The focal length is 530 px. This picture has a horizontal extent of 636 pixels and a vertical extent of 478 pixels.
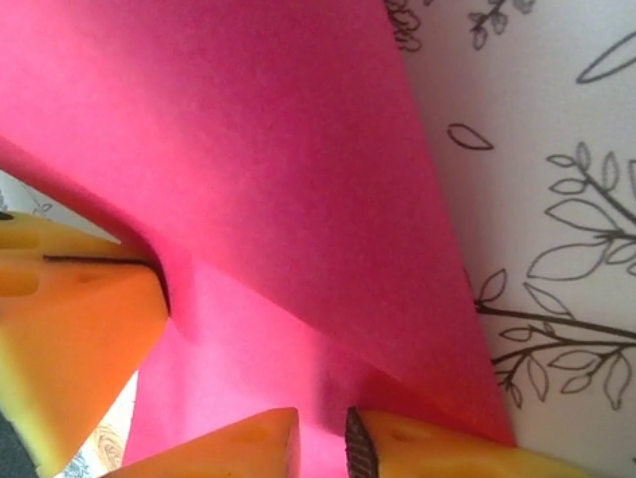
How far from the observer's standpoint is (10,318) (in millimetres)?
84

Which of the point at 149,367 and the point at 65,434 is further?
the point at 149,367

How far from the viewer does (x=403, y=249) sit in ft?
0.22

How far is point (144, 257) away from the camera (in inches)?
4.48

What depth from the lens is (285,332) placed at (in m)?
0.09

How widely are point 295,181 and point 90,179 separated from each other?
0.04 metres

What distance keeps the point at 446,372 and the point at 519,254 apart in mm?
21

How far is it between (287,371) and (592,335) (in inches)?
2.13

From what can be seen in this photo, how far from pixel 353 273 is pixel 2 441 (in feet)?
0.22

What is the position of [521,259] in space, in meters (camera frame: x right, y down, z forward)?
(0.024, 0.002, 0.062)

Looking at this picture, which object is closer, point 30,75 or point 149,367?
point 30,75

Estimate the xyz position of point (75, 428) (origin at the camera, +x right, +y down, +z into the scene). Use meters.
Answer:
(-0.044, 0.035, 0.097)

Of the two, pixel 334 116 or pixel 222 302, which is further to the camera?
pixel 222 302

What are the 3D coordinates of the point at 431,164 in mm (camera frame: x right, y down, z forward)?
(14, -9, 64)

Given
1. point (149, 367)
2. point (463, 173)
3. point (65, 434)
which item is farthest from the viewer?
point (149, 367)

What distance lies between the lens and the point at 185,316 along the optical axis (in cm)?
11.2

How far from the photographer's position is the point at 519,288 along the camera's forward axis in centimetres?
6.3

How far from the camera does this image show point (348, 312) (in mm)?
76

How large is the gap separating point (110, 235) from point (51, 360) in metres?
0.04

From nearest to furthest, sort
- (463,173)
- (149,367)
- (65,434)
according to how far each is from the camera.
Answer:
(463,173)
(65,434)
(149,367)

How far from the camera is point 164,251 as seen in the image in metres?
0.11

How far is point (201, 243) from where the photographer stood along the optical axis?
8.3cm

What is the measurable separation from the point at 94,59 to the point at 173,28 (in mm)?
14
